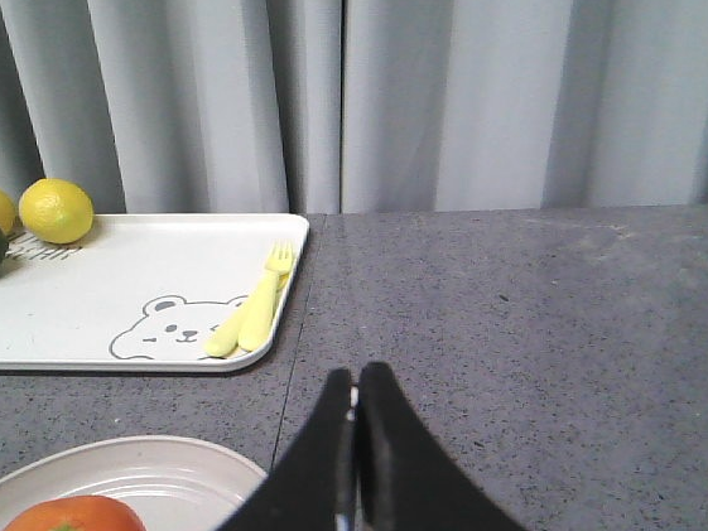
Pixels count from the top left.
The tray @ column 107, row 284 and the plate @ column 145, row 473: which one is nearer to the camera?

the plate

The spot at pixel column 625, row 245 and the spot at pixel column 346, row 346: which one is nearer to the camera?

the spot at pixel column 346, row 346

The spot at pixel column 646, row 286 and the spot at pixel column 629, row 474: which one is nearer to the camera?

the spot at pixel column 629, row 474

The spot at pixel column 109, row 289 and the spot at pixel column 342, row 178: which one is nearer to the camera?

the spot at pixel column 109, row 289

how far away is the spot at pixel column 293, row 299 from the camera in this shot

21.5 inches

